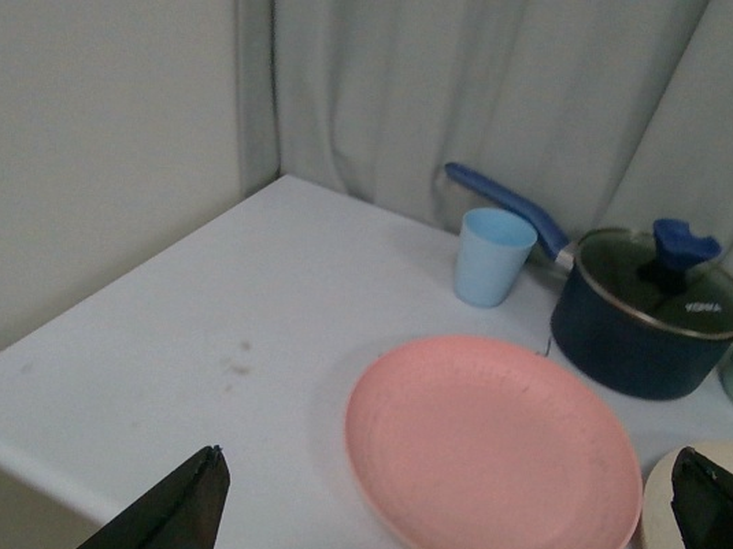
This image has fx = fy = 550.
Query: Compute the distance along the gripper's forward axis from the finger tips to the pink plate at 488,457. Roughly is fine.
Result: 24 centimetres
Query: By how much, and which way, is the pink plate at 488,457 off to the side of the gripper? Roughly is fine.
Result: 7 centimetres to the right
